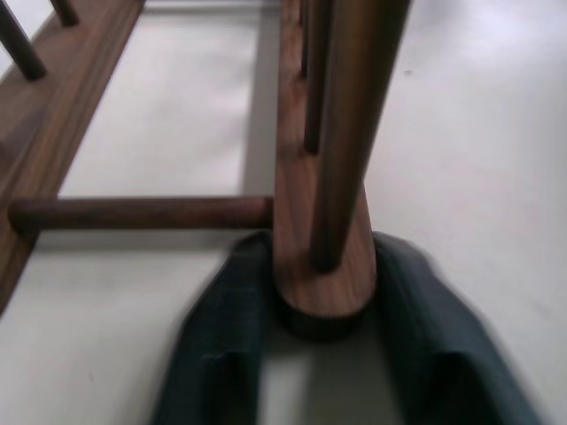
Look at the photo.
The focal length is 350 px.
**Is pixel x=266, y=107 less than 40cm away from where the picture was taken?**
Yes.

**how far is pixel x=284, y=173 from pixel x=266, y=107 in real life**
5.7cm.

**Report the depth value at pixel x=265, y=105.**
14.4cm.

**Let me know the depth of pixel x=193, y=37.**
17.7cm.

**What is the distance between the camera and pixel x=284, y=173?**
9.7cm.

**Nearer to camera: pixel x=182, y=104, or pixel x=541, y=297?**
Pixel x=541, y=297.

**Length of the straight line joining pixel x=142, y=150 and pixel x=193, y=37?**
8.1cm.

